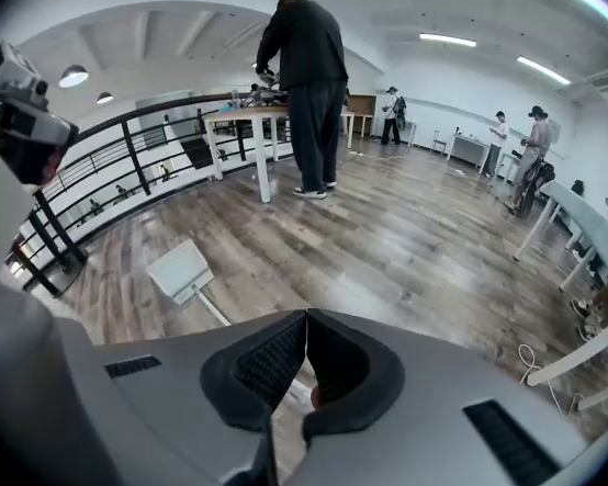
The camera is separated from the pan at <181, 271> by 67.2 centimeters.
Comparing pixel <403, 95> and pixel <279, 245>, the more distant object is pixel <403, 95>.
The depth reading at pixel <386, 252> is 97.9 centimeters.
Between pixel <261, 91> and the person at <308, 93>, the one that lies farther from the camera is pixel <261, 91>.
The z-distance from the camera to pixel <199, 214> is 126.3 centimeters.
